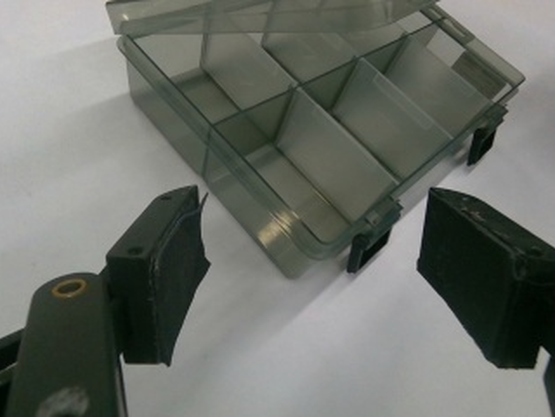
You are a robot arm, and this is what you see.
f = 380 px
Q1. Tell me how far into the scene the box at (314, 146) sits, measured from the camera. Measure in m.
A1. about 0.182 m

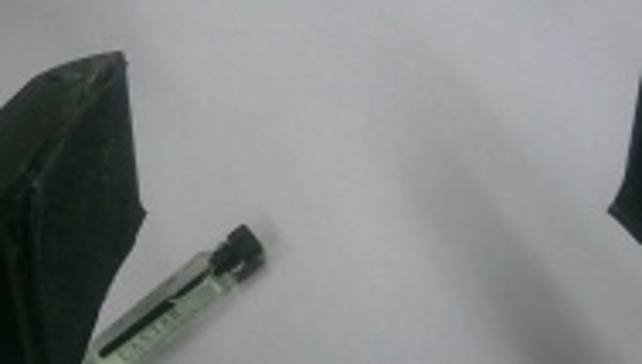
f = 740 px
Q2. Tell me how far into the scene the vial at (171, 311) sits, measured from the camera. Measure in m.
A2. about 0.169 m

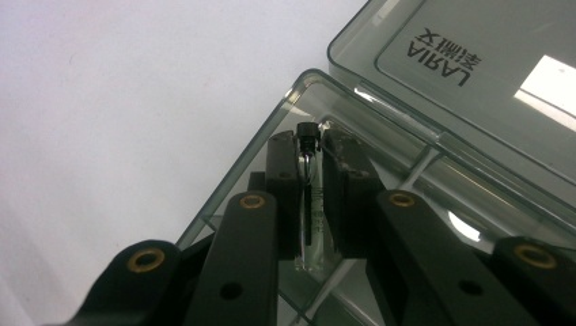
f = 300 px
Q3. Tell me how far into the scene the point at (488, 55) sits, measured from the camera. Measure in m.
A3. about 0.110 m

